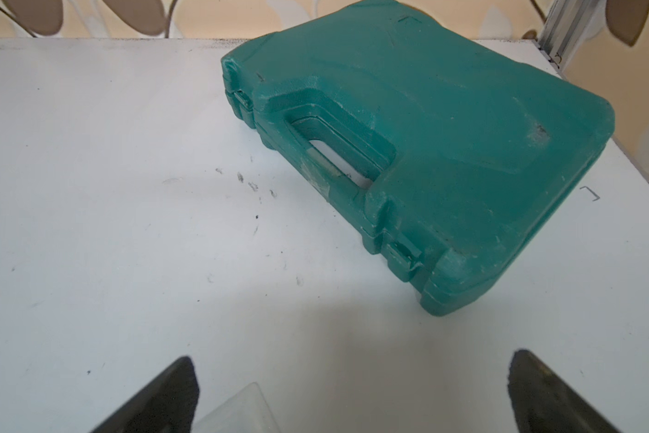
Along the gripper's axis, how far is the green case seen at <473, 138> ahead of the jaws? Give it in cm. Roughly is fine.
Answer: 12 cm
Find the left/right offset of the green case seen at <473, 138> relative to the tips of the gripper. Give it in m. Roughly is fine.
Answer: right by 0.08 m
